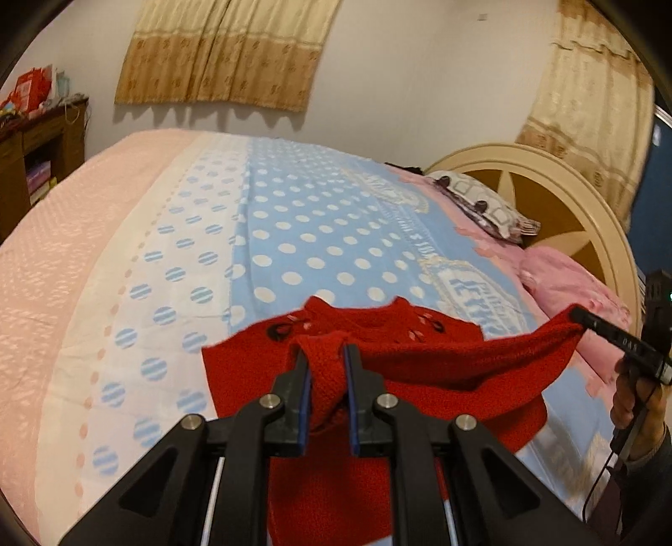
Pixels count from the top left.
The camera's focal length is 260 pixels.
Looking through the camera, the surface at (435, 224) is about 75cm away.
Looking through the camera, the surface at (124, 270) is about 28cm away.
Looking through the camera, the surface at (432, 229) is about 71cm away.
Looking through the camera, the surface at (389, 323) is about 36cm away.
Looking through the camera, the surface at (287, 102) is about 150cm away.
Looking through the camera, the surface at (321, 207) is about 59cm away.
